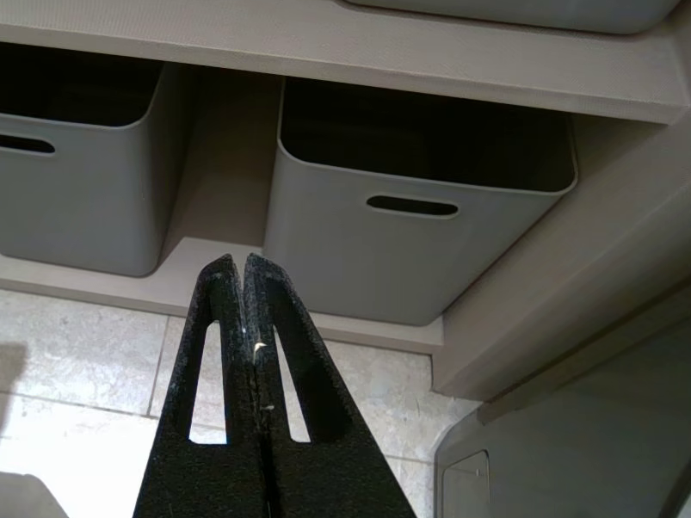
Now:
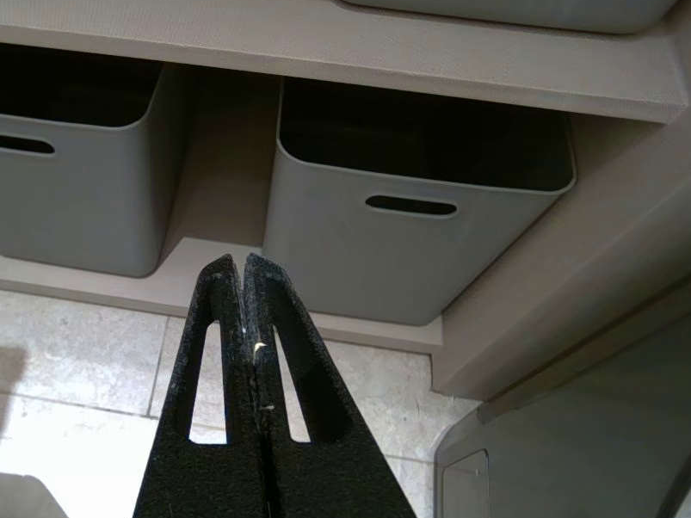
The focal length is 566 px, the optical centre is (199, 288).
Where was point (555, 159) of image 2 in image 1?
[557, 160]
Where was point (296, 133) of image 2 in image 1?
[297, 134]
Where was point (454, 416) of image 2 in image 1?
[454, 416]
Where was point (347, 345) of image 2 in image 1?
[347, 345]
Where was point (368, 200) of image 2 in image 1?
[369, 201]
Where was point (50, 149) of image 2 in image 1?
[51, 148]
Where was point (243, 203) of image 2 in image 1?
[243, 203]
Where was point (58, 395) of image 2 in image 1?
[58, 395]
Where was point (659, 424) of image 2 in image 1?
[661, 426]
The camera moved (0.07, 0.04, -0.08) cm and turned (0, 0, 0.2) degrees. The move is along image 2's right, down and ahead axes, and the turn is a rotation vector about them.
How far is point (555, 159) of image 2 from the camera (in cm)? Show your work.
In image 1: (557, 160)
Lens distortion: small
Without the rotation = (557, 160) rotated by (0, 0, -0.2) degrees = (557, 159)
Disparity in x = 557 - 555 = 2 px, too small to triangulate
Depth: about 49.7 cm
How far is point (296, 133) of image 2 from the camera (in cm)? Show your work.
In image 1: (297, 134)
Lens distortion: small
Without the rotation = (297, 134) rotated by (0, 0, -0.2) degrees = (296, 134)
Disparity in y = 134 - 133 = 1 px, too small to triangulate
Depth: about 82.2 cm
